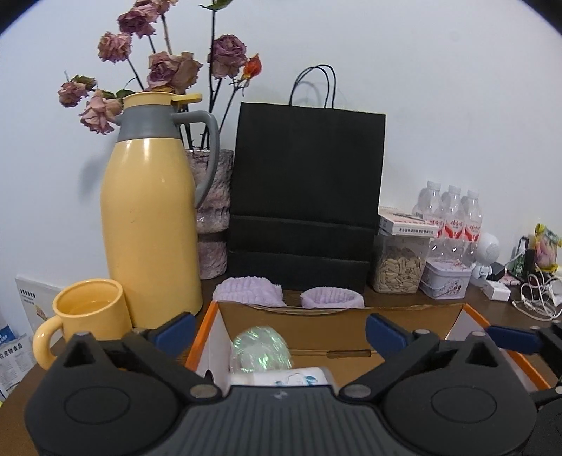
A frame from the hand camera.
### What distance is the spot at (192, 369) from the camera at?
17.3 cm, roughly.

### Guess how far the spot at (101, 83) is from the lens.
Roughly 43.1 cm from the viewpoint.

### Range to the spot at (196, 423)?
4.6 cm.

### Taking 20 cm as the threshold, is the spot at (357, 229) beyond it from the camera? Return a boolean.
true

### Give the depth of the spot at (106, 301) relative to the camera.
27.0 cm, roughly.

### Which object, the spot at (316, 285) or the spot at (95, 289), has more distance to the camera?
That's the spot at (316, 285).

